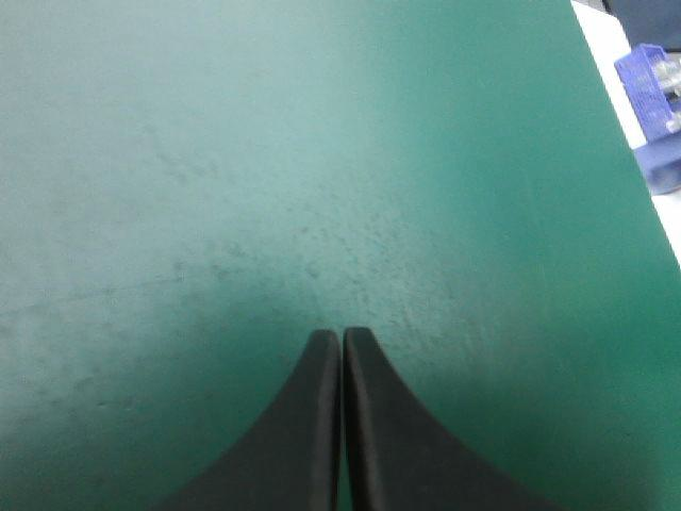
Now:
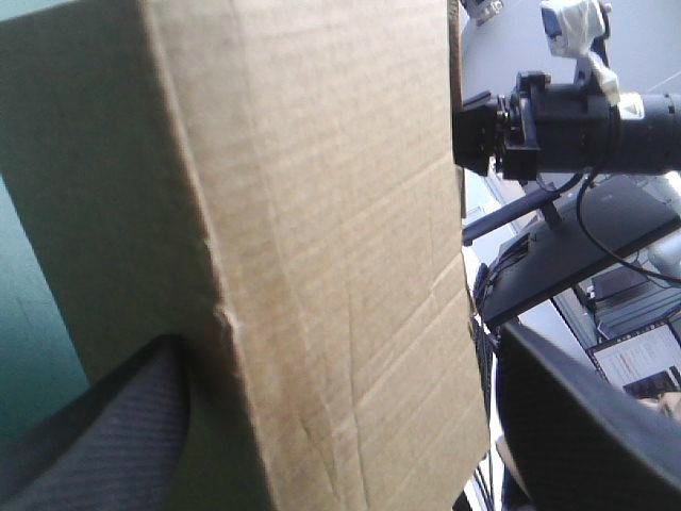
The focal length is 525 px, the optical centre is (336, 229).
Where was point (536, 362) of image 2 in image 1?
on the gripper
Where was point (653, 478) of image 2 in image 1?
on the gripper
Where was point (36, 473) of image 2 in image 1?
on the gripper
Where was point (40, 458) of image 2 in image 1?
on the gripper
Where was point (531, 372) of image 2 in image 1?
on the gripper
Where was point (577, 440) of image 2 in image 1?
on the gripper
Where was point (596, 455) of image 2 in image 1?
on the gripper
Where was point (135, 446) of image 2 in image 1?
on the gripper
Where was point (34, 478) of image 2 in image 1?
on the gripper
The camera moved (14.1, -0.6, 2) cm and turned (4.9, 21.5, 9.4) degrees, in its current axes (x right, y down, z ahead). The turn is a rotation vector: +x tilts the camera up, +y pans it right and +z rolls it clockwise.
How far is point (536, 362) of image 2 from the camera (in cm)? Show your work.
Match in image 1: it moves with the camera, so can't triangulate
Depth by eye ≈ 9.8 cm
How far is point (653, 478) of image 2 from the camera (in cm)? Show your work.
Match in image 1: it moves with the camera, so can't triangulate
Depth by eye ≈ 6.4 cm
